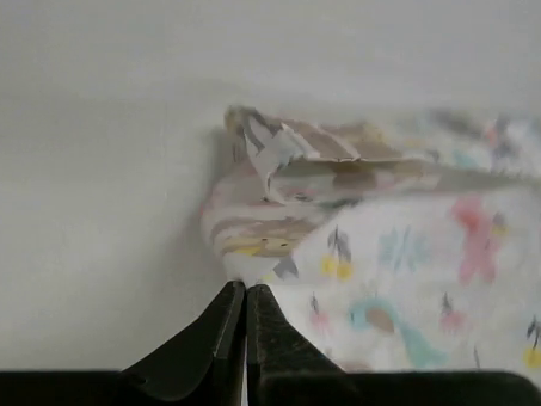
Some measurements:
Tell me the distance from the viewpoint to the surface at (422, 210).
382mm.

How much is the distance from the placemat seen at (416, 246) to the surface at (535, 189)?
128mm.

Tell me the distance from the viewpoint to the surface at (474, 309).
381mm.

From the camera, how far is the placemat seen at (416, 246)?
375mm.

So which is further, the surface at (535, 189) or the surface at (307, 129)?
The surface at (535, 189).

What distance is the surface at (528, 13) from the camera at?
426mm.

